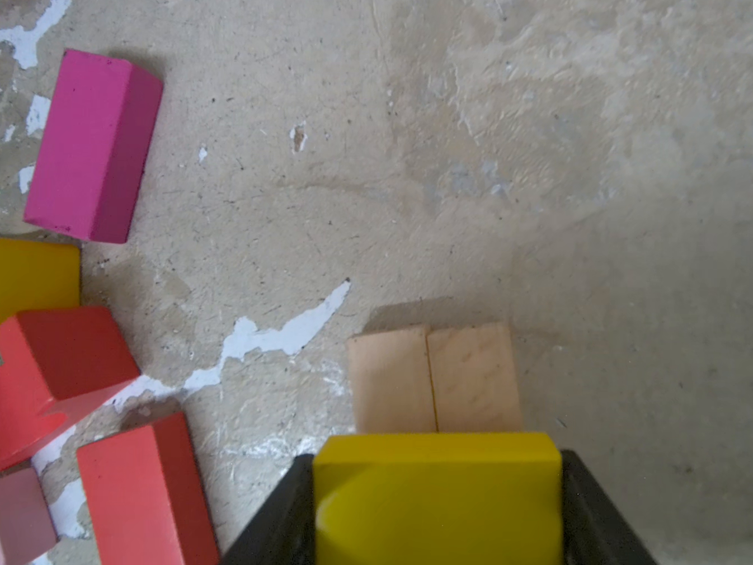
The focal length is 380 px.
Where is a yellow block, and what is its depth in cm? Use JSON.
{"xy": [436, 508], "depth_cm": 8.5}
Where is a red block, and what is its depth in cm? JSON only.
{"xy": [137, 468], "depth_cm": 12.4}
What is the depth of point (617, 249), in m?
0.121
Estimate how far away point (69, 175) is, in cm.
13.2
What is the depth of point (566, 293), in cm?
12.2
